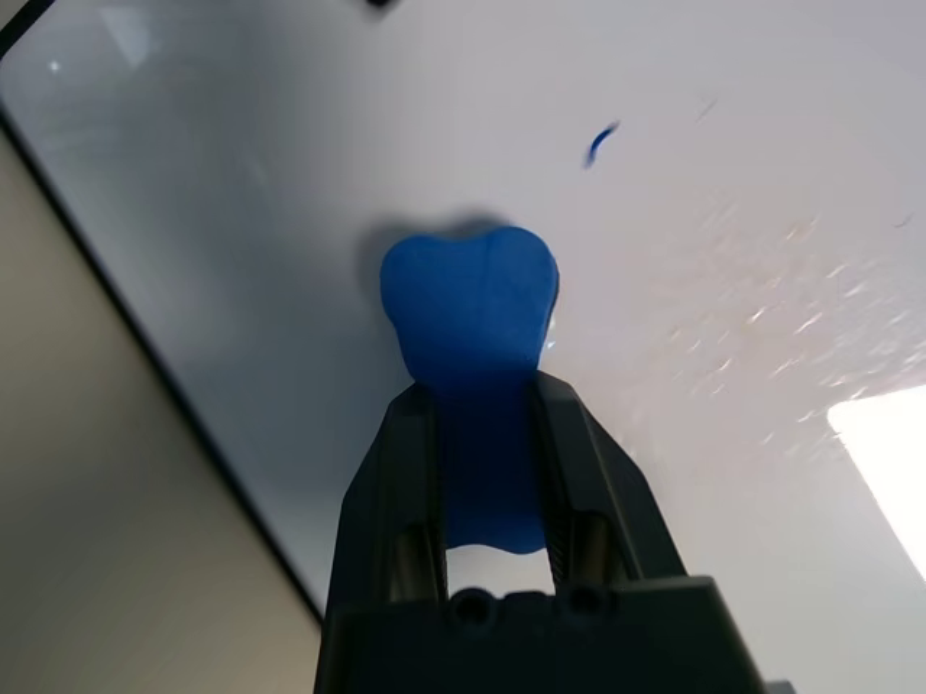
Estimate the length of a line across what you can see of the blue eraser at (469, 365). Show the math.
Actual size ≈ 7.4 cm
Edge pixels: (469, 239), (469, 544)
Size in the image = 544 - 239 = 305 px
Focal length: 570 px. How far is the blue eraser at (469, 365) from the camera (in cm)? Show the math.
Depth = focal length × actual size / size in the image = 570 × 7.4 / 305 = 13.8 cm
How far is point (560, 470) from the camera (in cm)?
9.5
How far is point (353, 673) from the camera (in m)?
0.064
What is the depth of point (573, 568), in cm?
9.4
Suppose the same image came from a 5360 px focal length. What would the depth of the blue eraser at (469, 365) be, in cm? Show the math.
Depth = focal length × actual size / size in the image = 5360 × 7.4 / 305 = 130.0 cm
